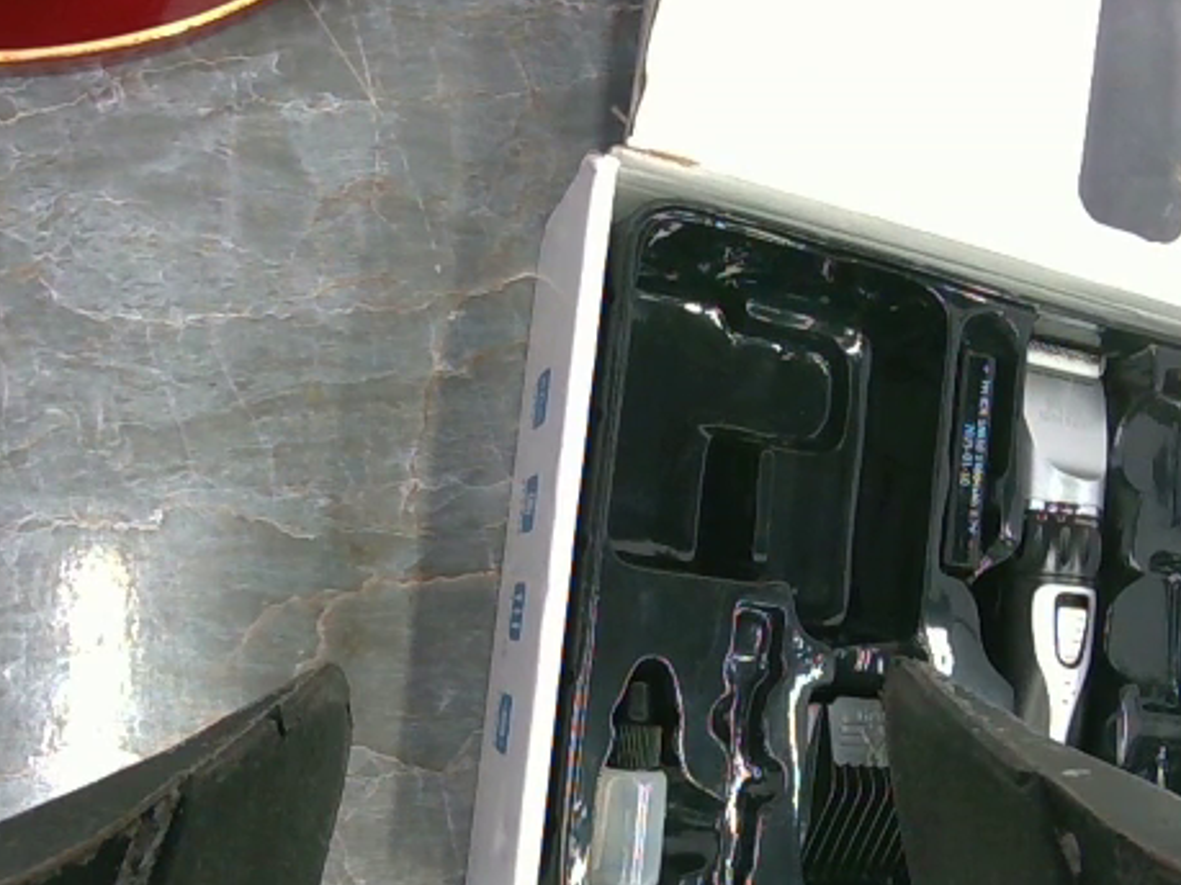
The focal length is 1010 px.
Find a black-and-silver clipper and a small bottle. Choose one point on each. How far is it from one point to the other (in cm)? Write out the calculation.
Black-and-silver clipper: at (1051, 598), depth: about 31.1 cm
Small bottle: at (631, 791), depth: about 25.8 cm
Gap in the image plane: about 13.8 cm
Depth gap = 31.1 - 25.8 = 5.3 cm
Straight-line distance = sqrt(gap in the image plane^2 + depth gap^2) = sqrt(13.8^2 + 5.3^2) = 14.8 cm
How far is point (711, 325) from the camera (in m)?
0.31
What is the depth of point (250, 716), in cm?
11.9
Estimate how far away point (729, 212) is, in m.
0.27
